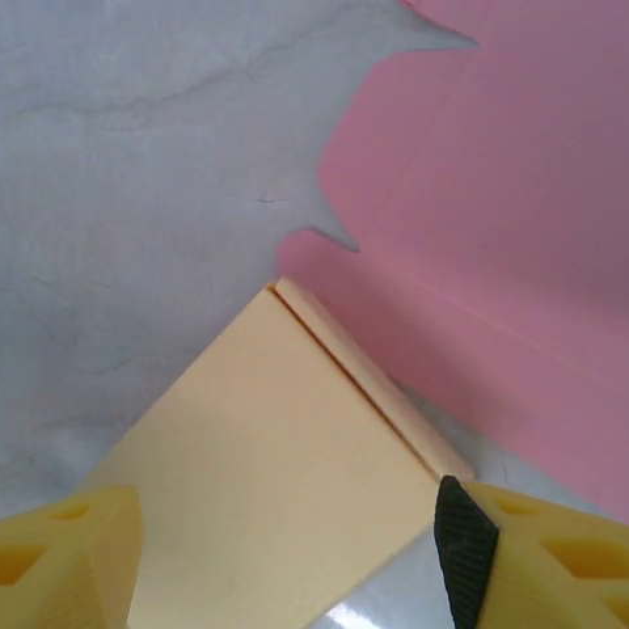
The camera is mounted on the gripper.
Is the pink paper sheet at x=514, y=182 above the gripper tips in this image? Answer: Yes
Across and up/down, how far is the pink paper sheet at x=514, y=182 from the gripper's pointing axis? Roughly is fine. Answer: 0.09 m right; 0.03 m up
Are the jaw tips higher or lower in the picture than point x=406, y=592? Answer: Higher
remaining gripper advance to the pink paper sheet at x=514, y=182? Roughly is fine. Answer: Approximately 0.14 m
